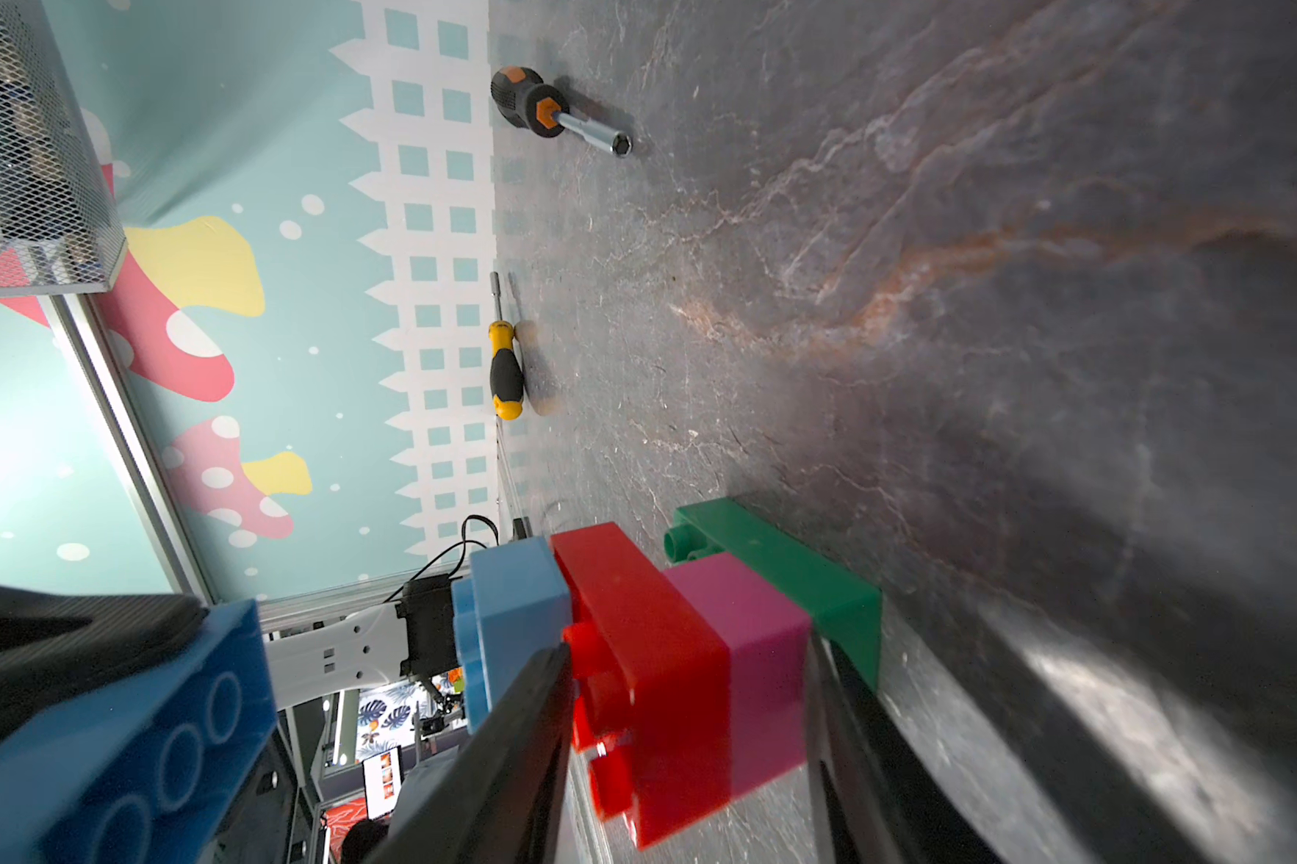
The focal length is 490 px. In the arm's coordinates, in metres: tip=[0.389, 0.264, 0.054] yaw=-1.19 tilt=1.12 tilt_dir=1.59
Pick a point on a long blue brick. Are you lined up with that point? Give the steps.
Long blue brick: pixel (137, 715)
Spot straight below the gripper: (684, 690)
Offset right in the image ≈ -0.034 m
Offset up in the image ≈ 0.002 m
Image right, in the arm's axes = (cos(yaw), sin(yaw)) = (cos(-1.19), sin(-1.19)) = (0.372, -0.928)
Image up, in the arm's axes = (-sin(yaw), cos(yaw)) = (0.928, 0.372)
Move = offset right · image right + offset up · image up = -0.034 · (0.372, -0.928) + 0.002 · (0.928, 0.372) = (-0.011, 0.032) m
New position = tip + move = (0.389, 0.264) + (-0.011, 0.032) = (0.378, 0.296) m
Length of the move = √((-0.011)² + 0.032²) = 0.034 m
Lined up (within 0.02 m)? 0.034 ≥ 0.02, so no
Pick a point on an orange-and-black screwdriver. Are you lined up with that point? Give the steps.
Orange-and-black screwdriver: pixel (527, 105)
Spot straight below the gripper: (684, 690)
Offset right in the image ≈ -0.227 m
Offset up in the image ≈ 0.183 m
Image right, in the arm's axes = (cos(yaw), sin(yaw)) = (cos(-1.19), sin(-1.19)) = (0.372, -0.928)
Image up, in the arm's axes = (-sin(yaw), cos(yaw)) = (0.928, 0.372)
Move = offset right · image right + offset up · image up = -0.227 · (0.372, -0.928) + 0.183 · (0.928, 0.372) = (0.085, 0.279) m
New position = tip + move = (0.389, 0.264) + (0.085, 0.279) = (0.474, 0.543) m
Length of the move = √(0.085² + 0.279²) = 0.292 m
Lined up (within 0.02 m)? 0.292 ≥ 0.02, so no
